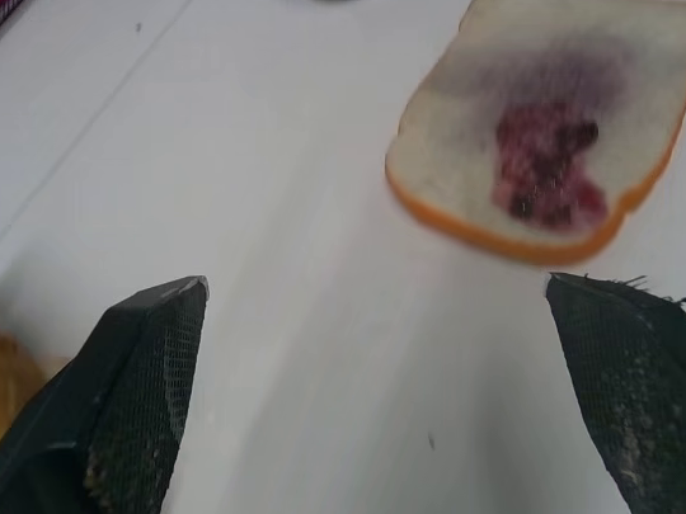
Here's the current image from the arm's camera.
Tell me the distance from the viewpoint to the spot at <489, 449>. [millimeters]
163 millimeters
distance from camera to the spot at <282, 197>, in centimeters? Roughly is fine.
24 centimeters
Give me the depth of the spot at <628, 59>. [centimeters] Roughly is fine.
20 centimeters
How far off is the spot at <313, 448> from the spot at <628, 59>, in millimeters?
198 millimeters
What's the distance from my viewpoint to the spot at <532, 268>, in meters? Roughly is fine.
0.19 meters
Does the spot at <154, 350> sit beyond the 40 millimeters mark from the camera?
yes
